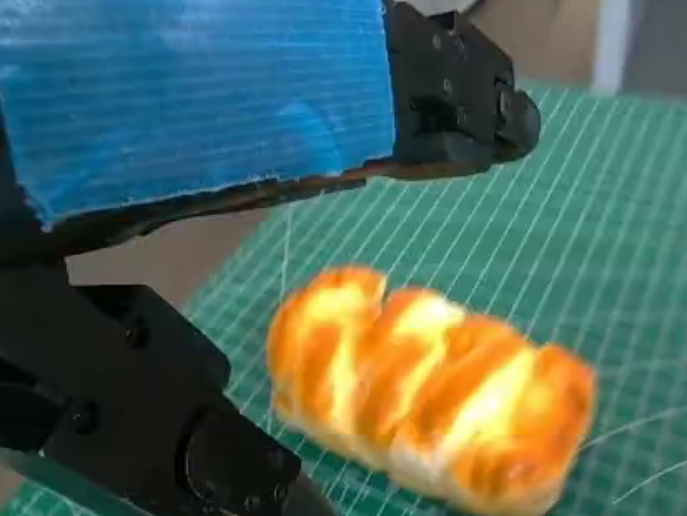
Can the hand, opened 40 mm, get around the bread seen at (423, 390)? No
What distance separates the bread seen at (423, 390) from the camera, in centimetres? Somewhere near 20 cm.
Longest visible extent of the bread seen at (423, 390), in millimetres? Estimated 109 mm.
